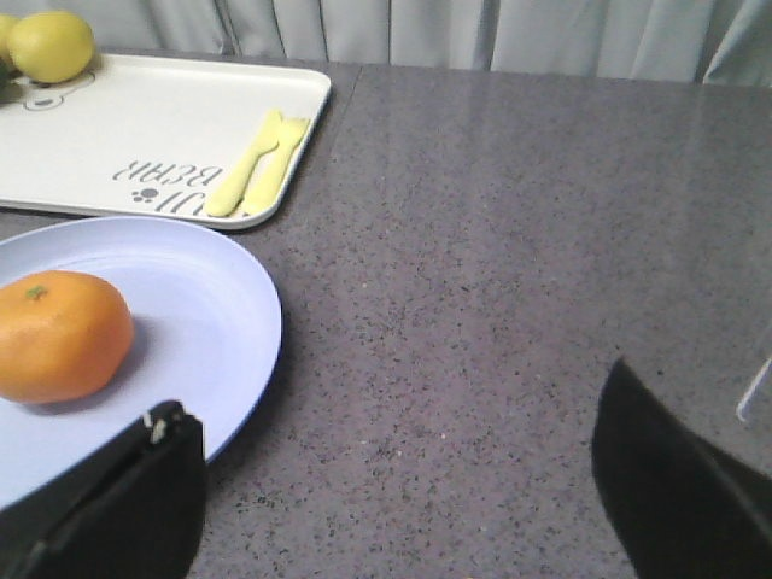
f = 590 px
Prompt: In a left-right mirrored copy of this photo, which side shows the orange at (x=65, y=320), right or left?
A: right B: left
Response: A: right

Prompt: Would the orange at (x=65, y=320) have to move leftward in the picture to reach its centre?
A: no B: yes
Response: A: no

